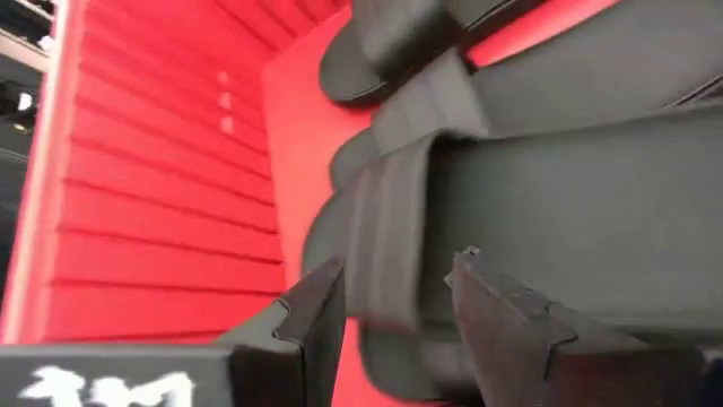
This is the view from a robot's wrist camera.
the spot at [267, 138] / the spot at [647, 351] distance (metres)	0.420
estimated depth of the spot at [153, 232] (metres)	0.258
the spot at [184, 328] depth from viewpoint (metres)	0.249
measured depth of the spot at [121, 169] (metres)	0.258
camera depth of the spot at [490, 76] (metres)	0.260
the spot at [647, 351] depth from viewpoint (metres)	0.041
